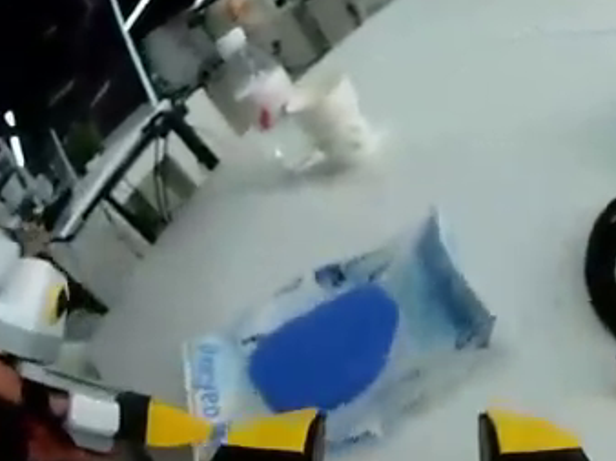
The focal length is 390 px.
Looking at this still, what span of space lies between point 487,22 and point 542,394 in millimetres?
539

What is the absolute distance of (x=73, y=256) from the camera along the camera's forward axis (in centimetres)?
151.6

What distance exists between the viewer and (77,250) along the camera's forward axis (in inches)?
59.84

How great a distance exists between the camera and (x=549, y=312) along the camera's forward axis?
0.536ft

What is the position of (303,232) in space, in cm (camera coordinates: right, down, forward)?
(-0.4, 0.2, 34.7)

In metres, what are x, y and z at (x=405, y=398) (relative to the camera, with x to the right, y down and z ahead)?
(0.047, 0.087, 0.182)

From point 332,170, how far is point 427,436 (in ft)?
0.95

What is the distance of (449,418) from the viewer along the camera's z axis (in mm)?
161

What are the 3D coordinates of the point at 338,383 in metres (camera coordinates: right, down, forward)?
(0.015, 0.087, 0.209)

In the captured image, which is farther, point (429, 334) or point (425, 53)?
point (425, 53)

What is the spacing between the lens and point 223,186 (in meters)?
0.56

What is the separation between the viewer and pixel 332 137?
0.35m

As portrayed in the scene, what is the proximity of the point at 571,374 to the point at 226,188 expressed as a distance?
19.32 inches

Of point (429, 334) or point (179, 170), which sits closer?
point (429, 334)

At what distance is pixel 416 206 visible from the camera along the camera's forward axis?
28.1 cm

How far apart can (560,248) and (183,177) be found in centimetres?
202.7

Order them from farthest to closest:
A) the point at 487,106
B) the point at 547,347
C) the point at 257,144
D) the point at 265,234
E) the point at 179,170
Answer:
the point at 179,170
the point at 257,144
the point at 265,234
the point at 487,106
the point at 547,347

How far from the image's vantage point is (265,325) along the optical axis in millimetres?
279

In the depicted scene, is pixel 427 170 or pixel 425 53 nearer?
pixel 427 170

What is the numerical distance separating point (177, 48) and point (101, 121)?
13.702 ft

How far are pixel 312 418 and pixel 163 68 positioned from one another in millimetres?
4924

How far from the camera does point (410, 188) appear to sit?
29.9cm

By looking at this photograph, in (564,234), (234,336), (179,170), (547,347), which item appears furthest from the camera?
(179,170)
